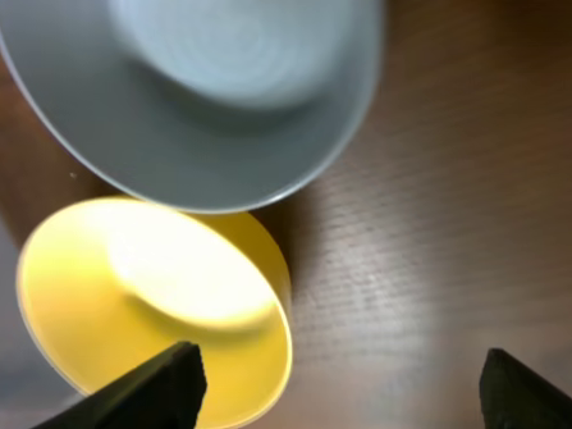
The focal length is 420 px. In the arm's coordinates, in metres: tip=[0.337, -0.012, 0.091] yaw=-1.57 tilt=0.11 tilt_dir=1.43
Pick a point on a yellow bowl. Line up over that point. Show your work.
Yellow bowl: at (114, 300)
Where the gripper would land: (362, 216)
Offset right in the image: about -0.126 m
Offset up in the image: about -0.050 m
Image right, in the arm's axes = (cos(yaw), sin(yaw)) = (cos(-1.57), sin(-1.57)) = (0.001, -1.000)
Image up, in the arm's axes = (-sin(yaw), cos(yaw)) = (1.000, 0.001)
Move = offset right * image right + offset up * image up = -0.126 * (0.001, -1.000) + (-0.050) * (1.000, 0.001) = (-0.050, 0.126) m
Target = tip + move = (0.337, -0.012) + (-0.050, 0.126) = (0.287, 0.114) m
Length of the move = sqrt((-0.050)^2 + 0.126^2) = 0.136 m
Lined up before moving (within 0.02 m)? 0.136 >= 0.02, so no
